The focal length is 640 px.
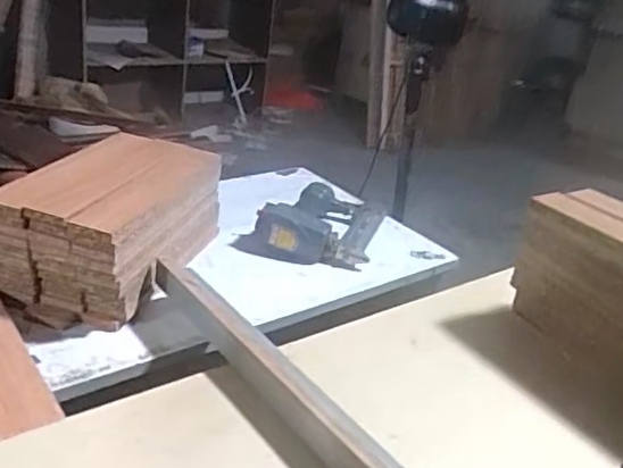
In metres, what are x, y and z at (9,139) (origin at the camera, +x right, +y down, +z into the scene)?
(-1.229, -0.386, 2.608)

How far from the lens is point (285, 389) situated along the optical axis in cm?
58.4

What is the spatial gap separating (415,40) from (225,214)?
3.270 feet

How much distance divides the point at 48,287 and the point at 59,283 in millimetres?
18

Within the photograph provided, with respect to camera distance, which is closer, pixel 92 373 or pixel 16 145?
pixel 92 373

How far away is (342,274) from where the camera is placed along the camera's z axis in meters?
0.934

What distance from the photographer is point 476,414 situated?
2.018ft

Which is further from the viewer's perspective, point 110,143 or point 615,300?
point 110,143

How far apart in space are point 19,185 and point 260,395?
0.393m

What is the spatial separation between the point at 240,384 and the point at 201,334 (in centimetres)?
13.2

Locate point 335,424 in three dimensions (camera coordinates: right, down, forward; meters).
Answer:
(0.021, 0.164, 0.551)

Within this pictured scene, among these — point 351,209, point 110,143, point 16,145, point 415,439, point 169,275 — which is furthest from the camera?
point 16,145

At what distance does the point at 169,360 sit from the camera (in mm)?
719

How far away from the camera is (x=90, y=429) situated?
56.7 cm

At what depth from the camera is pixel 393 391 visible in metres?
0.670

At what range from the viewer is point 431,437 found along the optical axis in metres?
0.606

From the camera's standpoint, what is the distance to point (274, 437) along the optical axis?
573 millimetres

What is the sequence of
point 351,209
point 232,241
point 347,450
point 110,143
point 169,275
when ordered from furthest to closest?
point 351,209, point 232,241, point 110,143, point 169,275, point 347,450

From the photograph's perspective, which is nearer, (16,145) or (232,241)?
(232,241)

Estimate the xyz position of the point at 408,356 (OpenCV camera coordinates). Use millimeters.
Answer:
(110, 138, 726)

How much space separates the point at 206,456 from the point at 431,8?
1461mm

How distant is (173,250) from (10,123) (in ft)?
7.086

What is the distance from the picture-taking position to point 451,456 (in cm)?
59.2
